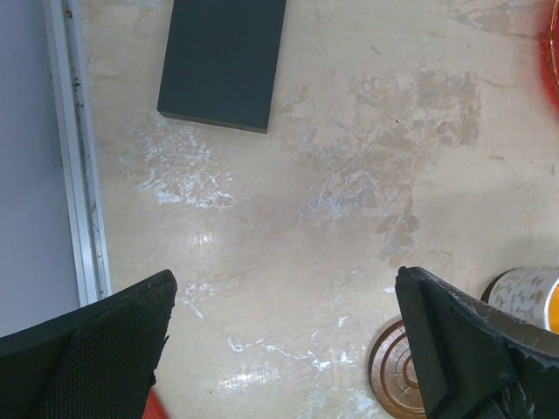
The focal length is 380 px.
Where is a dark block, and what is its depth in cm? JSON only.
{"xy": [225, 30], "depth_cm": 34.2}
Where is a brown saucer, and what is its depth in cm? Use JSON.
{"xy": [395, 388], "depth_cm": 38.0}
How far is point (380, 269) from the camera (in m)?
0.39
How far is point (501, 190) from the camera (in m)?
0.41
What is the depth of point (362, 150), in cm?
38.5
